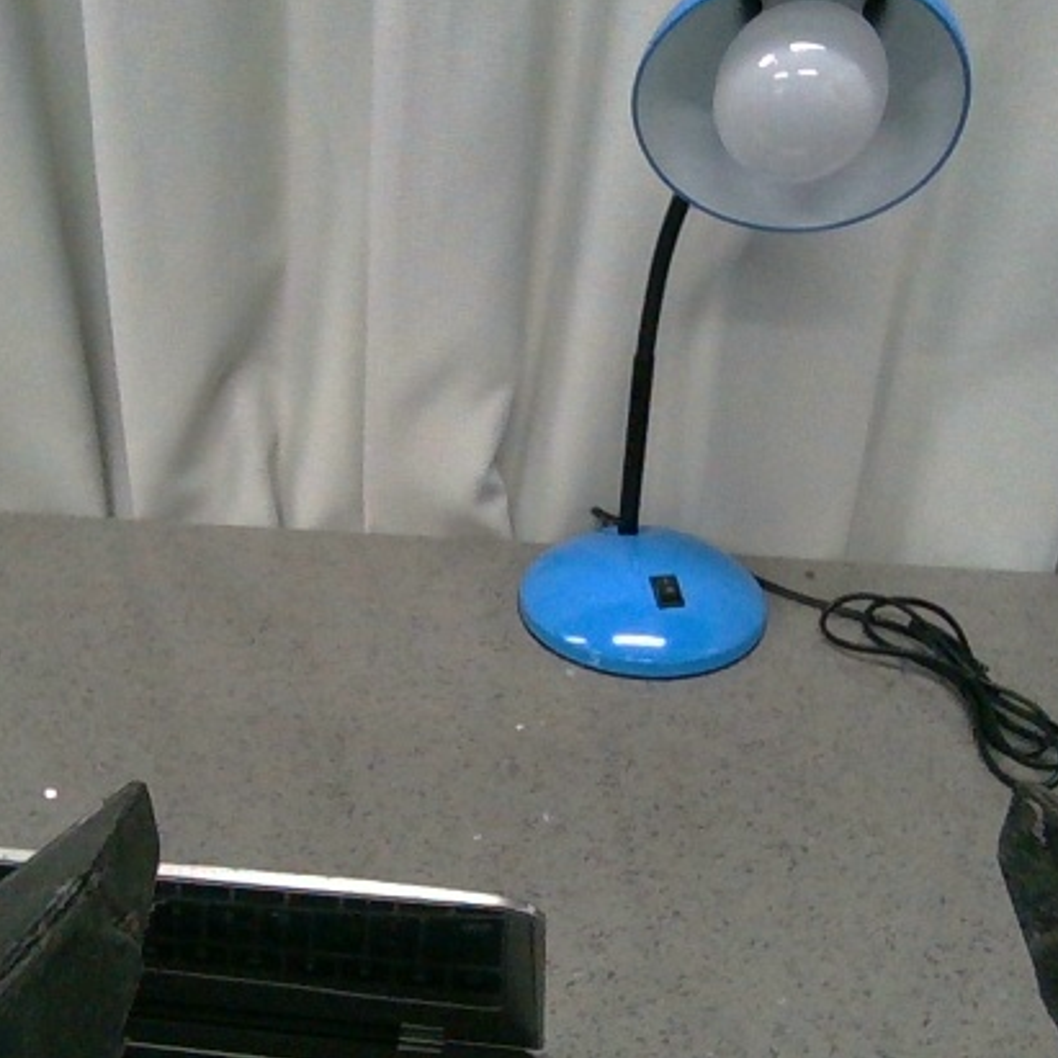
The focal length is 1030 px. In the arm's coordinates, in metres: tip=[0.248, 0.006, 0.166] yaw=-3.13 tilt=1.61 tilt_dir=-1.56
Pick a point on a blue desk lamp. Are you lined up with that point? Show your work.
Blue desk lamp: pixel (801, 88)
Where the gripper would land, going straight down: below the image
Gap right in the image ≈ 0.107 m
Gap up in the image ≈ 0.321 m
Image right, in the arm's axes = (cos(yaw), sin(yaw)) = (cos(-3.13), sin(-3.13)) = (-1.000, -0.012)
Image up, in the arm's axes = (-sin(yaw), cos(yaw)) = (0.012, -1.000)
Move = gap right × image right + gap up × image up = 0.107 × (-1.000, -0.012) + 0.321 × (0.012, -1.000) = (-0.103, -0.322) m
New position = tip + move = (0.248, 0.006) + (-0.103, -0.322) = (0.145, -0.316) m
Length of the move = √((-0.103)² + (-0.322)²) = 0.338 m
Lined up (within 0.02 m)? 0.338 ≥ 0.02, so no
